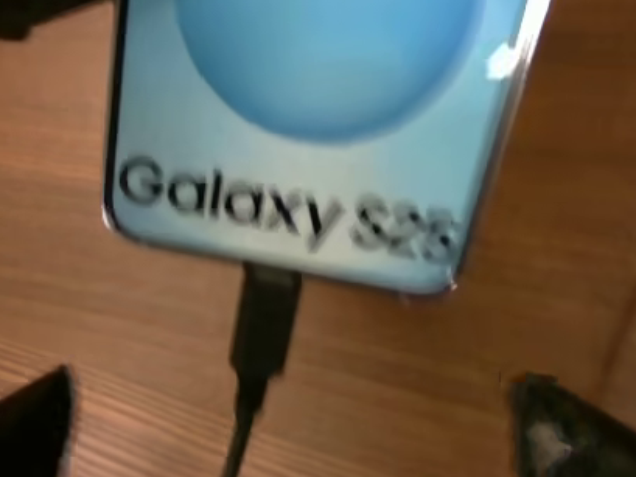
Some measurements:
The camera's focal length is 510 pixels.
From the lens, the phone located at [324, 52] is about 8cm away.
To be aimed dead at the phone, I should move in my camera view up.
